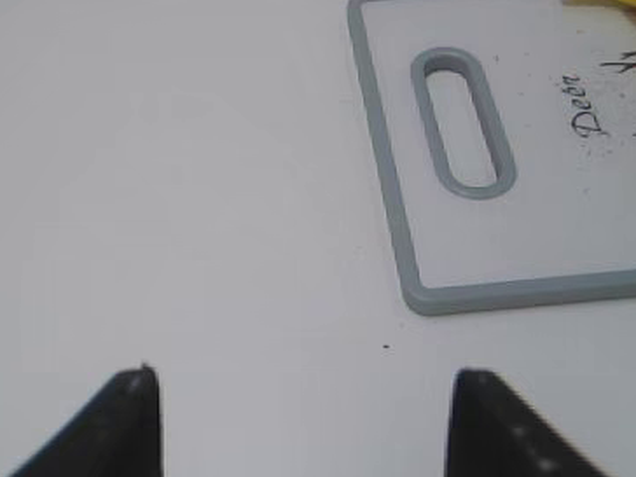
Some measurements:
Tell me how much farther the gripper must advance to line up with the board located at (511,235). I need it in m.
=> 0.273 m
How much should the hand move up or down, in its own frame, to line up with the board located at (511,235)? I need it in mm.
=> down 81 mm
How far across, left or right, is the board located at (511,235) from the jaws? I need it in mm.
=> right 101 mm
